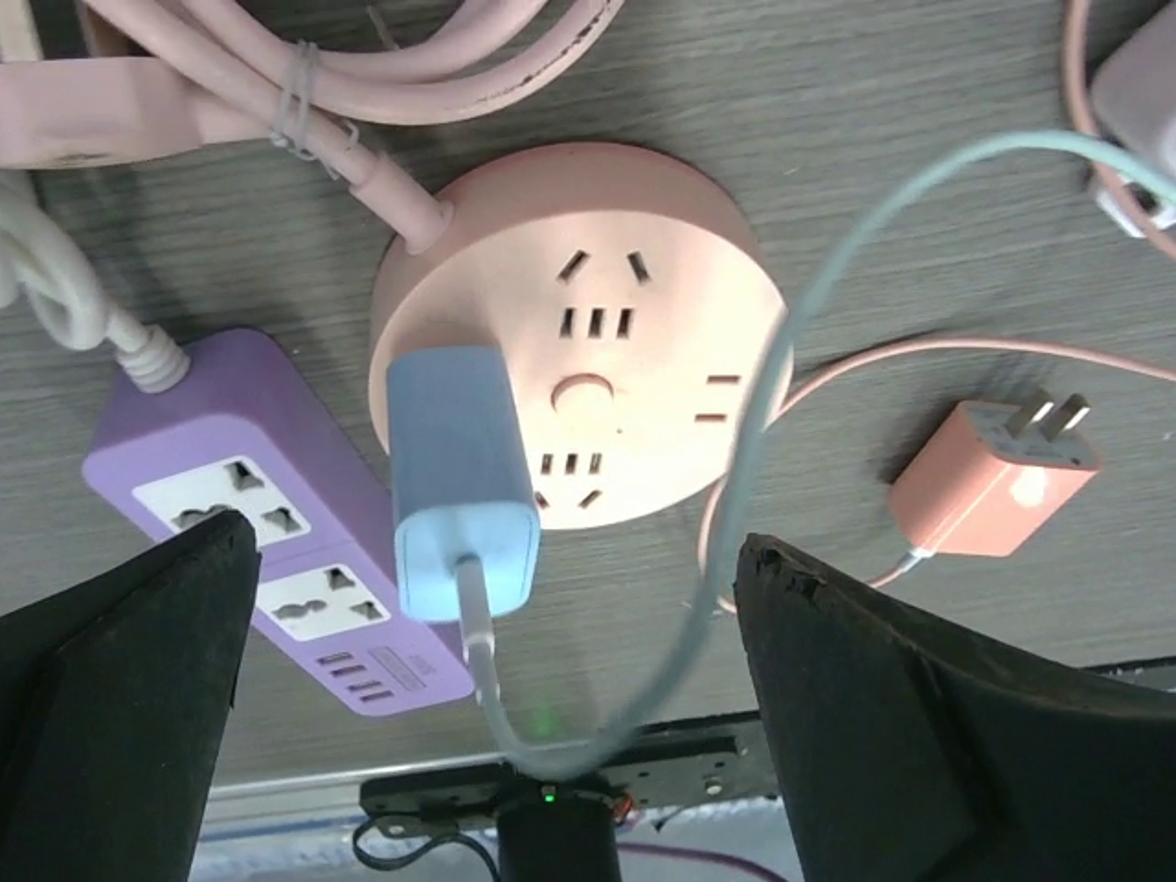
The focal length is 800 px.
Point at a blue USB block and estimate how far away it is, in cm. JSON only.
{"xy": [458, 449], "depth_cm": 15.1}
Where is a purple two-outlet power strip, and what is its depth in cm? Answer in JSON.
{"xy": [230, 441], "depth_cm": 18.7}
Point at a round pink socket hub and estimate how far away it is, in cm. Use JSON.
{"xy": [592, 267], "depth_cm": 16.2}
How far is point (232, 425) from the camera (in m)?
0.18
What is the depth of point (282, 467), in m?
0.20
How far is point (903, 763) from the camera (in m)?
0.09
